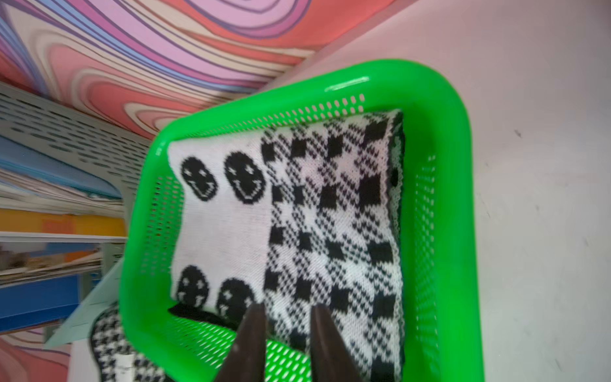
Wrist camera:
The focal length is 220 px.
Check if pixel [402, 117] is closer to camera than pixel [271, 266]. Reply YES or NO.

YES

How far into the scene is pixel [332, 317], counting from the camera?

Close to 83 millimetres.

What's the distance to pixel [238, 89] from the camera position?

391 millimetres from the camera.

